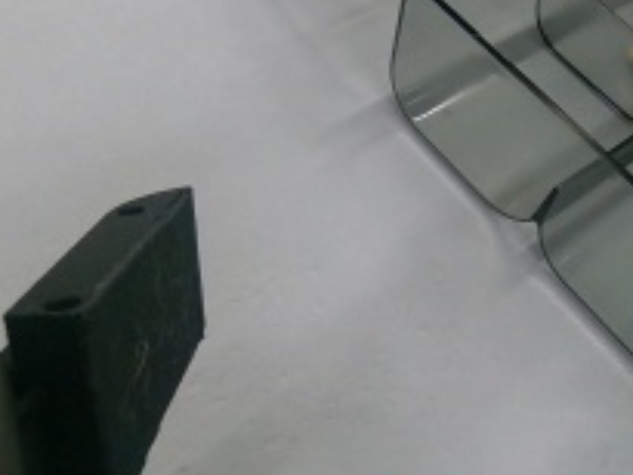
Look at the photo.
sensor-to-point column 492, row 100 distance (centimeters): 16
point column 251, row 433 range from camera (centimeters): 15
distance from camera to point column 415, row 53 (centimeters): 17
point column 415, row 53 ↔ point column 251, row 433 distance (centimeters): 10
